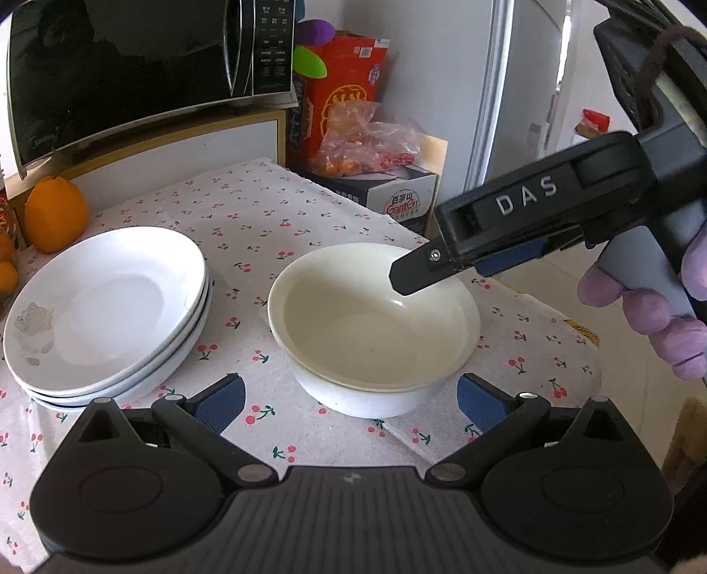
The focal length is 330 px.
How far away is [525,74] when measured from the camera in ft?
1.972

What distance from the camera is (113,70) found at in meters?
0.261

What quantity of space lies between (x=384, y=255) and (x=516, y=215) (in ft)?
0.402

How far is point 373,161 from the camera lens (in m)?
0.687

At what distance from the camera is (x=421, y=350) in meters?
0.201

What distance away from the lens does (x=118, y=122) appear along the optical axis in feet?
1.022

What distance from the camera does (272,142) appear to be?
55.8 centimetres

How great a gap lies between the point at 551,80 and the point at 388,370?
3.831ft

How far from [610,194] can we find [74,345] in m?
0.304

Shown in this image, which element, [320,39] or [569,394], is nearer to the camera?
[569,394]

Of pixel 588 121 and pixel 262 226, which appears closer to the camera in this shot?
pixel 262 226

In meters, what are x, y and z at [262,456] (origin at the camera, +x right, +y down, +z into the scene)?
(-0.047, 0.084, 0.159)

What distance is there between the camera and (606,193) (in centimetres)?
7.6

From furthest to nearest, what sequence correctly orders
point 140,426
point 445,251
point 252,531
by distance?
point 445,251
point 140,426
point 252,531

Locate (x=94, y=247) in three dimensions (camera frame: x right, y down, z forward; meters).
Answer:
(-0.228, -0.048, 0.225)

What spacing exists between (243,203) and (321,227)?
0.124m

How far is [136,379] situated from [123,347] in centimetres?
5.8

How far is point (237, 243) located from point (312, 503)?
306mm

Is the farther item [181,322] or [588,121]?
[588,121]

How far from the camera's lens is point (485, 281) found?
296mm

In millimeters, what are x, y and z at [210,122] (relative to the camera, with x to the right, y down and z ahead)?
(-233, -299, 455)

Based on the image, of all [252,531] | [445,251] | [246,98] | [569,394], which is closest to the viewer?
[252,531]

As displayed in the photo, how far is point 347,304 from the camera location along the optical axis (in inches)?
8.33
